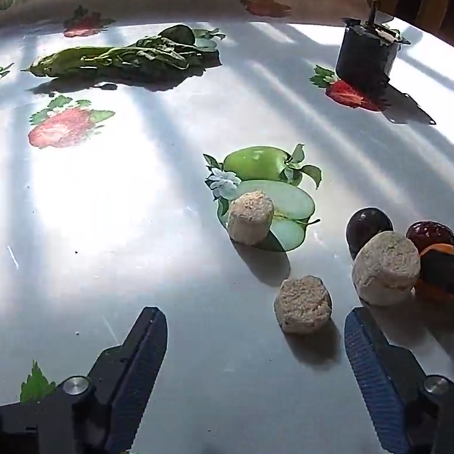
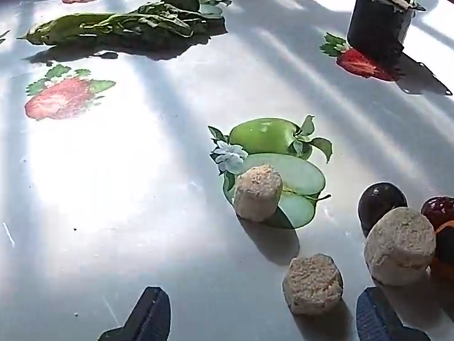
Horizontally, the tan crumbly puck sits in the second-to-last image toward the right.
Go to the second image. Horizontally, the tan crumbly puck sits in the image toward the right.
